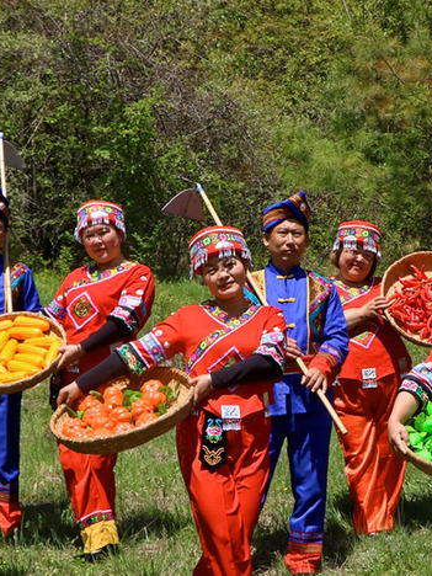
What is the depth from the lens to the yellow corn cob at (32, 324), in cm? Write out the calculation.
Edges: (13, 321), (49, 326)
True size across the view ≈ 23.8 cm
Apparent size = √((49 - 13)² + (326 - 321)²) = 36 px
Focal length ≈ 940 px
Distance from the camera = focal length × true size / apparent size = 940 × 23.8 / 36 = 621.4 cm
